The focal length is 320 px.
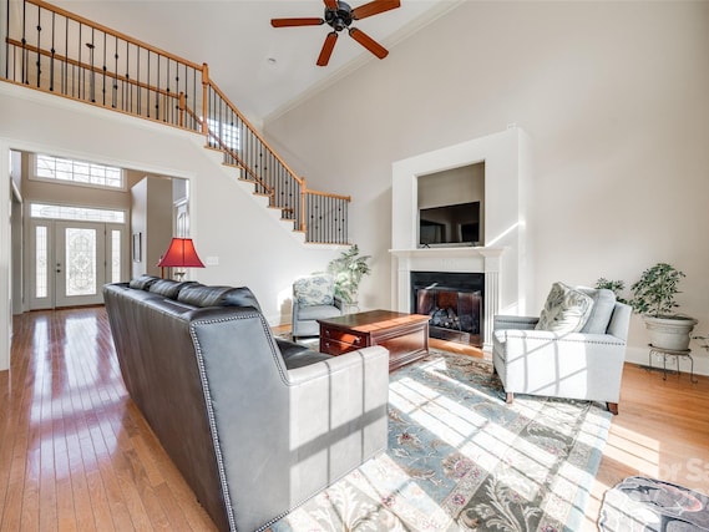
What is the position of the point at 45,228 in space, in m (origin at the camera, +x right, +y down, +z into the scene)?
(-7.09, -0.86, 7.63)

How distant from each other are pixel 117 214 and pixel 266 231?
571cm

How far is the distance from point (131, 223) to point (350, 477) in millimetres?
9480

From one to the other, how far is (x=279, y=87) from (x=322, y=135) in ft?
4.87

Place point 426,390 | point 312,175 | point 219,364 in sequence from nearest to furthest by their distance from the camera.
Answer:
point 219,364, point 426,390, point 312,175

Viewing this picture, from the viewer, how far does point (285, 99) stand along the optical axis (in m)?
7.58

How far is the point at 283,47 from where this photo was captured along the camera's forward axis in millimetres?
5812

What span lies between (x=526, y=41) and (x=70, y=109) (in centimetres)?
558

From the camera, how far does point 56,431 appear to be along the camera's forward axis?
7.07 ft

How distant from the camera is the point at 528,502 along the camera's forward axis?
1.39 m

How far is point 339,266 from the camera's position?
6.04 metres

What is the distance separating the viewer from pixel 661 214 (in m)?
3.06

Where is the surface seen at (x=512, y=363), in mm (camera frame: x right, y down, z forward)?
(1203, 735, 2338)

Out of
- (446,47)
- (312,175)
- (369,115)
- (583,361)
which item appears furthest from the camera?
(312,175)

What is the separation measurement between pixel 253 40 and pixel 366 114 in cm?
230

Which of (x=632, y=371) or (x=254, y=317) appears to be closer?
(x=254, y=317)

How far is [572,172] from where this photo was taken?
3581mm

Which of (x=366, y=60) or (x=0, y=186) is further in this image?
(x=366, y=60)

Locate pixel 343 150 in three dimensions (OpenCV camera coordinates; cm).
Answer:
(-21, -235, 641)

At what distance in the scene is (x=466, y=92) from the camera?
4531 millimetres

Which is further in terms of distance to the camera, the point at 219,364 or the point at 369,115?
the point at 369,115

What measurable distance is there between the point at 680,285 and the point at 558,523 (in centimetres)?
303

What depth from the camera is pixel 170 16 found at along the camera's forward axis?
5.13 metres
